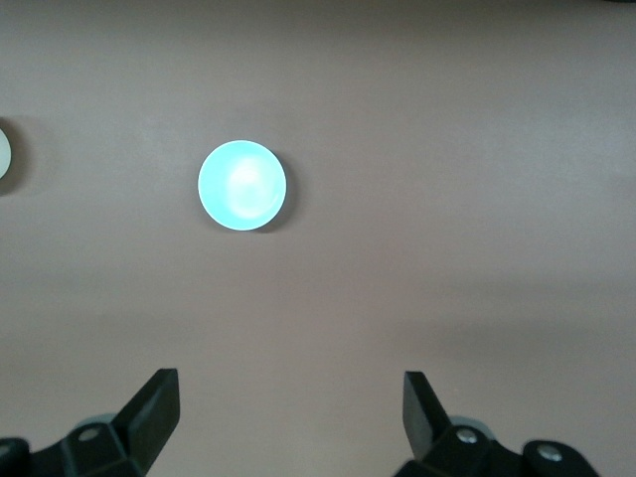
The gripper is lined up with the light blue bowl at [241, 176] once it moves 4 in left and 4 in up.
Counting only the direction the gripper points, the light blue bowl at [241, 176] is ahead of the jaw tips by 16 in.
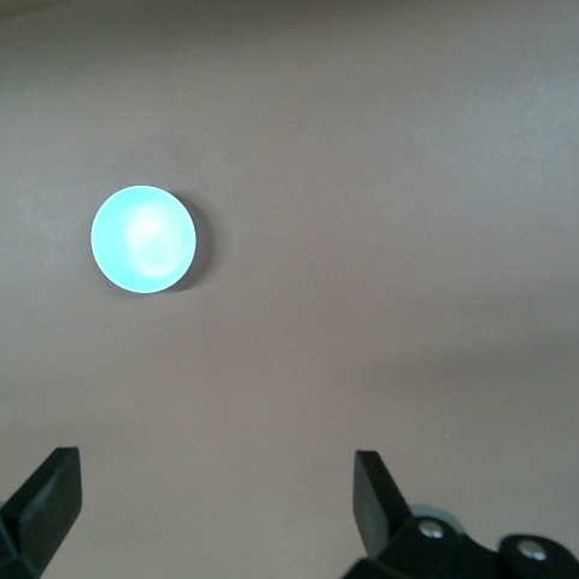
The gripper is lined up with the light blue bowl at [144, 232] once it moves 5 in left and 3 in up.
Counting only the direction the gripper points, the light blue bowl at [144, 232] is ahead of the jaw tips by 16 in.
